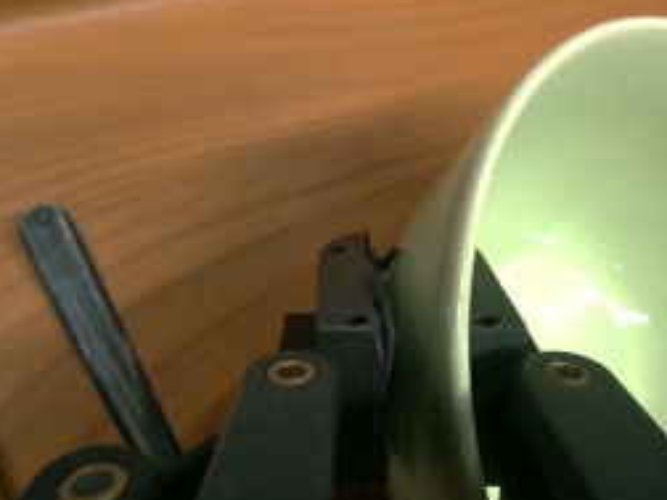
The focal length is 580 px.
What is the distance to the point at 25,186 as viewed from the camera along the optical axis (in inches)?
4.62

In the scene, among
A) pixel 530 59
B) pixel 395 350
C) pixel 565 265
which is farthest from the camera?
pixel 530 59

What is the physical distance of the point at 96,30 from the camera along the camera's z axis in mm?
133

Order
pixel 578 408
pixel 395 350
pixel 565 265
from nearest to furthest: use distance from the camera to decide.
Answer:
1. pixel 578 408
2. pixel 395 350
3. pixel 565 265

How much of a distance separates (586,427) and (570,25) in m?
0.171

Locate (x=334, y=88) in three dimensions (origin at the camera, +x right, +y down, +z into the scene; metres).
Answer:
(0.000, -0.042, 0.151)

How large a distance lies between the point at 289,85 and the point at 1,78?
2.52 inches

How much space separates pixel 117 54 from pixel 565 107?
9.8cm

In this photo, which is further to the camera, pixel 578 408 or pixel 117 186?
pixel 117 186

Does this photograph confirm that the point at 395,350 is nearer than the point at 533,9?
Yes

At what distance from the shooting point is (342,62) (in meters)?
0.155

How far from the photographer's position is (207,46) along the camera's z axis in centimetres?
14.2

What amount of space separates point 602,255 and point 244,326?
92mm

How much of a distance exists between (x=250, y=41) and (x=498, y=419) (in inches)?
4.43

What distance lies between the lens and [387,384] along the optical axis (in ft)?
0.271

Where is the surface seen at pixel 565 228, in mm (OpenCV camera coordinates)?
(58, -5, 144)

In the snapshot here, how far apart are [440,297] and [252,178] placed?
0.072 m

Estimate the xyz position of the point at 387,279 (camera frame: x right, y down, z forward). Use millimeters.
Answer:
(9, 5, 95)

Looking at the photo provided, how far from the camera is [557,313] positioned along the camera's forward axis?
0.144 metres

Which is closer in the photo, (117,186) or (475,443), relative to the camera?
(475,443)

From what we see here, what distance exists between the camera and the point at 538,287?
0.473 ft

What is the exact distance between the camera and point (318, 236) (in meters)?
0.137

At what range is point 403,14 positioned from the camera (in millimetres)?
167
